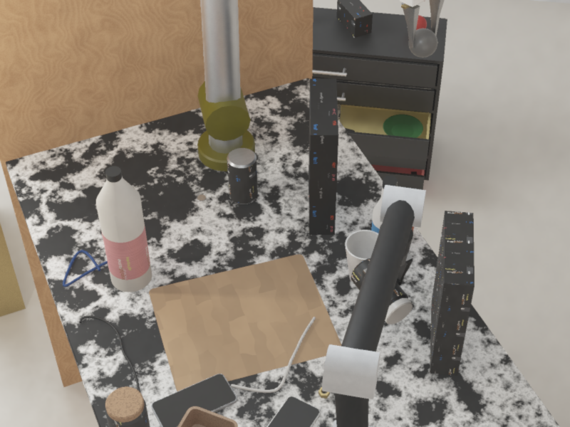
(1) How far away does the spot at pixel x=319, y=89 sit from the point where this was shot? Report lengths in metres. Reply in plain English.
Solution: From the lens, the spot at pixel x=319, y=89 is about 2.19 meters away.
(2) Quick one: how much further out is the spot at pixel x=405, y=109 than the can at x=242, y=176? Report lengths in metres. Reply in plain English.
Solution: The range offset of the spot at pixel x=405, y=109 beyond the can at x=242, y=176 is 1.25 meters.
(3) Distance from the spot at pixel x=451, y=337 to the spot at pixel x=48, y=184? Report lengths in metres. Reply in plain English.
Solution: The distance of the spot at pixel x=48, y=184 from the spot at pixel x=451, y=337 is about 1.03 meters.
(4) Depth of the spot at pixel x=48, y=184 from the viewer? Report lengths in metres. Reply in plain English.
Solution: The range from the camera to the spot at pixel x=48, y=184 is 2.42 meters.
